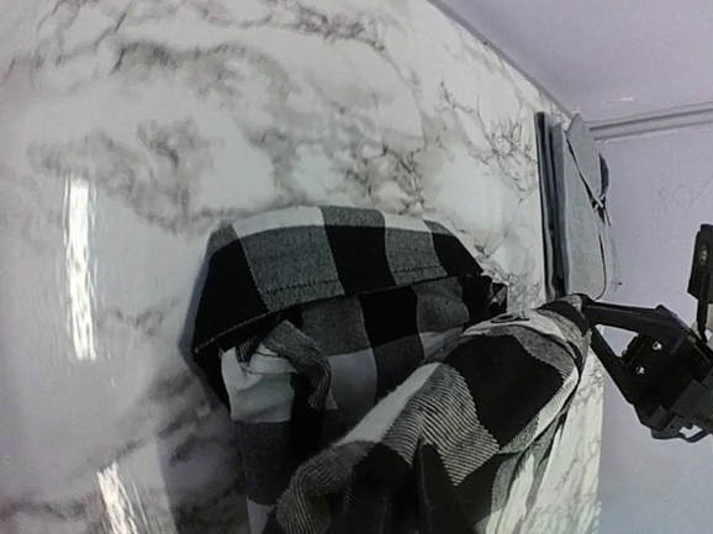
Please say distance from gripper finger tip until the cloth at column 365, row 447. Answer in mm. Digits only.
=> 17
